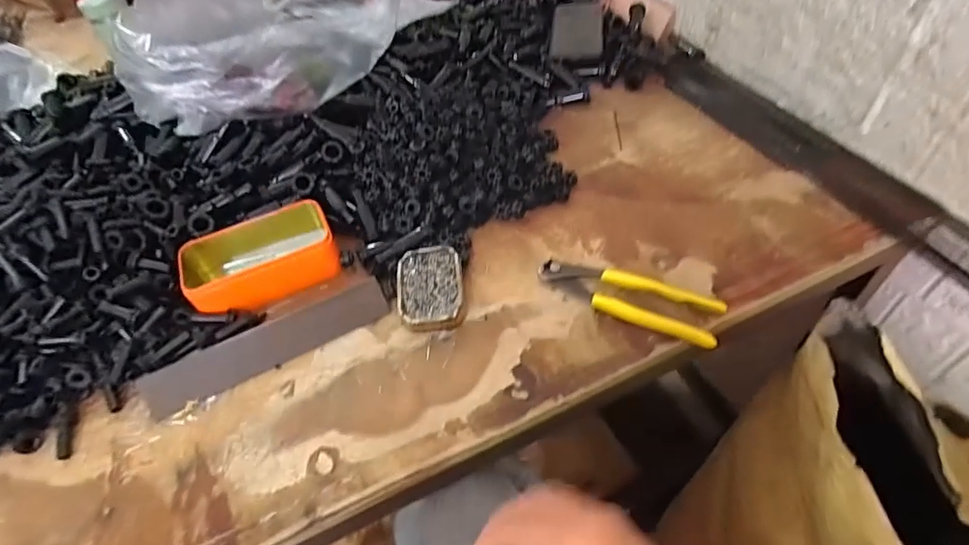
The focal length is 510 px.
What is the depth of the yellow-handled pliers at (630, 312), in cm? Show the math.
Edges: (539, 277), (715, 337)
Actual span across the view ≈ 17.2 cm
Span in the image = sqrt((715 - 539)^2 + (337 - 277)^2) = 186 px
Distance = focal length * actual span / span in the image = 510 * 17.2 / 186 = 47.2 cm
